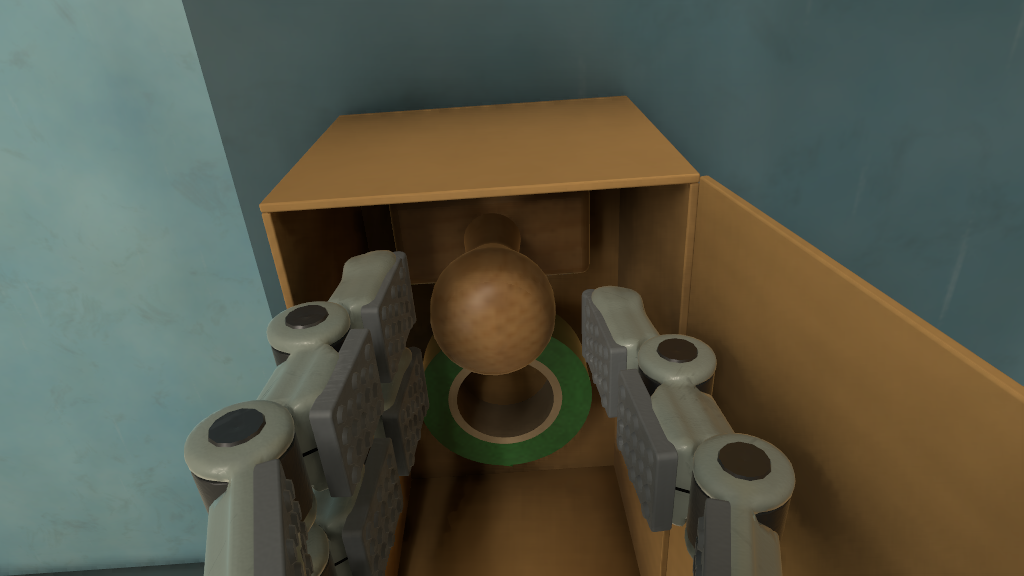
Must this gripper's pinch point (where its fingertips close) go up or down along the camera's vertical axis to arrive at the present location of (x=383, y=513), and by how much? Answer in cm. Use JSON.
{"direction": "down", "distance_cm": 2.9}

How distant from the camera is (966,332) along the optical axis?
0.795ft

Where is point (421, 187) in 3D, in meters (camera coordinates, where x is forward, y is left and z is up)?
(0.130, 0.019, 0.021)

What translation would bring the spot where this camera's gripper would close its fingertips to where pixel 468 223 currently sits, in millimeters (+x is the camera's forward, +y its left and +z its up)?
(49, 11, 33)

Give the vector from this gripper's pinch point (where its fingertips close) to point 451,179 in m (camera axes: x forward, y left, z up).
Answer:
(-0.012, 0.010, 0.036)

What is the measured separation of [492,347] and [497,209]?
0.062 metres

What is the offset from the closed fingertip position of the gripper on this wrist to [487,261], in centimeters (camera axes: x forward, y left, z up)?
(0.3, 0.3, 2.0)

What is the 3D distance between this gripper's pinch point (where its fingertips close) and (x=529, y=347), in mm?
8

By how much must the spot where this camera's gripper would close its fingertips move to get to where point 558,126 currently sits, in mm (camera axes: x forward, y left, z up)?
(22, -15, 56)

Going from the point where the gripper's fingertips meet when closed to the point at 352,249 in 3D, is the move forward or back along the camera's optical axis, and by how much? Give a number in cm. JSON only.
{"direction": "forward", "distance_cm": 4.8}

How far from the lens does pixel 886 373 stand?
0.081 m

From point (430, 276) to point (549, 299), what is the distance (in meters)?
0.063

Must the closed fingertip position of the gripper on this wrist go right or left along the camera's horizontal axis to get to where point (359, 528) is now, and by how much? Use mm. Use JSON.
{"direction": "left", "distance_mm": 23}

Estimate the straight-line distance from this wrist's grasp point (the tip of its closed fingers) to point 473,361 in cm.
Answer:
0.9

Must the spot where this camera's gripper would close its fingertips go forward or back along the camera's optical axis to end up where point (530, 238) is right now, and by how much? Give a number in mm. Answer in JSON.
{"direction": "forward", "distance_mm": 52}

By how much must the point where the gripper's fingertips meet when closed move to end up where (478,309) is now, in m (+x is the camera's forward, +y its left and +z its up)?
(-0.002, 0.005, 0.008)

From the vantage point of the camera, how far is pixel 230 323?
1.109m

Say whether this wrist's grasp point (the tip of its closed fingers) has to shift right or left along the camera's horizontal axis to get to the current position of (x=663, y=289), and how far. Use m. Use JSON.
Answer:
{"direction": "right", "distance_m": 0.041}

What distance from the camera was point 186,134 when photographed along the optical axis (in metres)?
0.950
